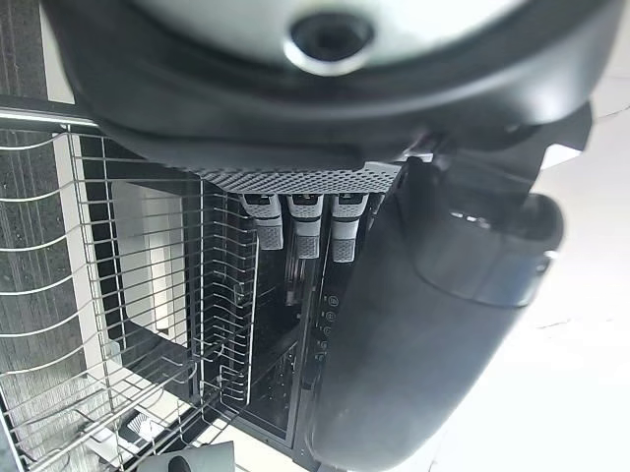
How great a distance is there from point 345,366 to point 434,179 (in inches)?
2.19

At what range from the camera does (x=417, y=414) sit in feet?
0.264

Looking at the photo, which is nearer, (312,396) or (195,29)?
(195,29)

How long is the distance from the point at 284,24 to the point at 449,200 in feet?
0.138

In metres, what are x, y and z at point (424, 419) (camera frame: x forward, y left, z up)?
(0.081, -0.026, -0.046)

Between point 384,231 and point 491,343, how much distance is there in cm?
3.6

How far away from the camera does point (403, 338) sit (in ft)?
0.242

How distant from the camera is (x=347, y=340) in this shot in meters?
0.082

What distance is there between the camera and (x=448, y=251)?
6.2 cm

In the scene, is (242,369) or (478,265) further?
(242,369)

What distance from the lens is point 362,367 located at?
0.081m

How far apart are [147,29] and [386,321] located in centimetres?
7.3

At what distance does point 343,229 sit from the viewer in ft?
0.570

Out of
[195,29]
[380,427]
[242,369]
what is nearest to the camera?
[195,29]

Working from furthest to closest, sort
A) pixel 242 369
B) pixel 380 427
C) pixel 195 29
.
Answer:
pixel 242 369
pixel 380 427
pixel 195 29

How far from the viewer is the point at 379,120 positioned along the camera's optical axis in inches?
2.22

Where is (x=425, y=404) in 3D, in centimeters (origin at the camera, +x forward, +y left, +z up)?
(7.9, -2.6, -4.2)

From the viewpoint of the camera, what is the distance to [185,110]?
0.056 meters

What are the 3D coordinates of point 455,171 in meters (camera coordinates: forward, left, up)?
(0.060, -0.025, 0.015)

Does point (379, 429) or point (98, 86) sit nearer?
point (98, 86)

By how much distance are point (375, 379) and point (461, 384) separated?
0.022 m

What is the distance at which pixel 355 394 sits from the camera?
8.4cm

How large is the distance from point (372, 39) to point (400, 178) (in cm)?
2.8
